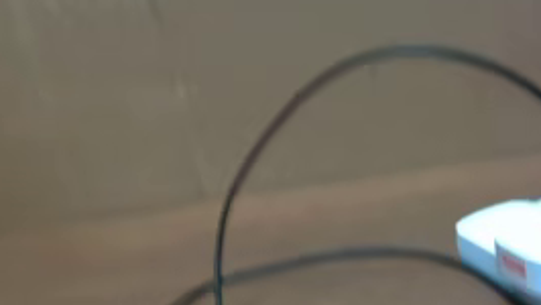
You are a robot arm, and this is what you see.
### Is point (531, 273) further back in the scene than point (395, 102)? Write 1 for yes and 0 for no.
0

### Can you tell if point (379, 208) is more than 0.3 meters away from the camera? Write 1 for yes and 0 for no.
1

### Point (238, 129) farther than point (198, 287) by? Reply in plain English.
By about 0.123 meters.

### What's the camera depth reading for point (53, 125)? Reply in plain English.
Looks like 0.652 meters.

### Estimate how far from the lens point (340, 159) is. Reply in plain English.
It's roughly 0.633 meters from the lens.

